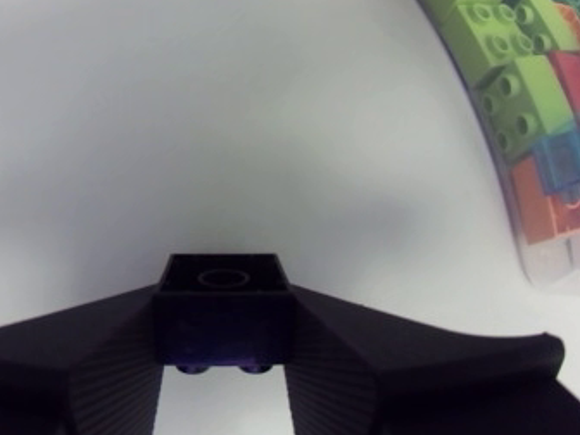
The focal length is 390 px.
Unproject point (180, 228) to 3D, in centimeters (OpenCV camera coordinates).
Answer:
(-3.6, 0.4, 12.5)

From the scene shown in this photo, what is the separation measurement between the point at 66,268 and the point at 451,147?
149 millimetres

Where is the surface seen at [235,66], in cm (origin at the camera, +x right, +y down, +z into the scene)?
(-2.0, -5.7, 14.0)

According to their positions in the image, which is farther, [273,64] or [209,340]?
[273,64]

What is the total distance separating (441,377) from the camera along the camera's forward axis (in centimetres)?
4.2

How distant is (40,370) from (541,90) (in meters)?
0.14

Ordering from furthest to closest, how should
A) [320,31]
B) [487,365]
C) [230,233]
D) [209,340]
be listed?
1. [320,31]
2. [230,233]
3. [209,340]
4. [487,365]

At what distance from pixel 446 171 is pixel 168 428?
135 mm

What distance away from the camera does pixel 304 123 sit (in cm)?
13.9

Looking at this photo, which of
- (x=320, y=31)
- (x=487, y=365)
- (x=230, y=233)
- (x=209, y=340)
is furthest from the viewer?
(x=320, y=31)

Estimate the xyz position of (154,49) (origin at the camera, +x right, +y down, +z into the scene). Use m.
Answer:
(-0.052, -0.066, 0.137)

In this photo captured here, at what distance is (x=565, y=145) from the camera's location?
102 millimetres

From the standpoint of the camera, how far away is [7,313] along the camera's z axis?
0.11 meters

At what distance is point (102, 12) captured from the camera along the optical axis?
13.8 centimetres

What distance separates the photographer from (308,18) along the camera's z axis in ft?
0.49

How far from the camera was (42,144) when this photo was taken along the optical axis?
123mm

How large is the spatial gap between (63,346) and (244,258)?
69 millimetres

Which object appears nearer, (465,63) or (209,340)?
(209,340)

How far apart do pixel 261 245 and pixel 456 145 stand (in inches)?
3.43

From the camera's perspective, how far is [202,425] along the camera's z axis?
0.11 meters

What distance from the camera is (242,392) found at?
0.12 metres

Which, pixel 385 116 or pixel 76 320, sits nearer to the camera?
pixel 76 320

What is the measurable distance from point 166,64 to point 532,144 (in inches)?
5.46
